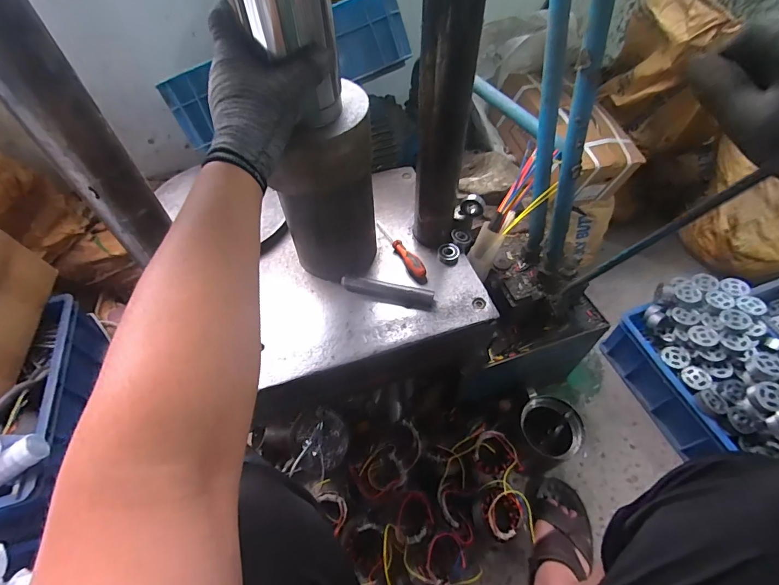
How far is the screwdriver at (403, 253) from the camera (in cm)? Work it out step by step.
Edge pixels: (378, 220), (422, 284)
Physical size across the line of sight ≈ 12.8 cm
Apparent size = sqrt((422 - 378)^2 + (284 - 220)^2) = 78 px
Focal length ≈ 390 px
Distance from the camera = focal length * physical size / apparent size = 390 * 12.8 / 78 = 64.0 cm
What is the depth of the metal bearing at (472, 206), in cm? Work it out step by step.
Edge pixels: (459, 206), (485, 206)
Physical size across the line of sight ≈ 4.1 cm
Apparent size = 485 - 459 = 26 px
Distance from the camera = focal length * physical size / apparent size = 390 * 4.1 / 26 = 61.5 cm
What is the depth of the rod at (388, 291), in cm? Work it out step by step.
Edge pixels: (341, 284), (435, 302)
Physical size across the line of sight ≈ 14.6 cm
Apparent size = sqrt((435 - 341)^2 + (302 - 284)^2) = 96 px
Distance from the camera = focal length * physical size / apparent size = 390 * 14.6 / 96 = 59.3 cm
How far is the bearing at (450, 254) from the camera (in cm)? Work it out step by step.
Edge pixels: (449, 243), (449, 266)
Physical size across the line of sight ≈ 3.8 cm
Apparent size = 266 - 243 = 23 px
Distance from the camera = focal length * physical size / apparent size = 390 * 3.8 / 23 = 64.4 cm
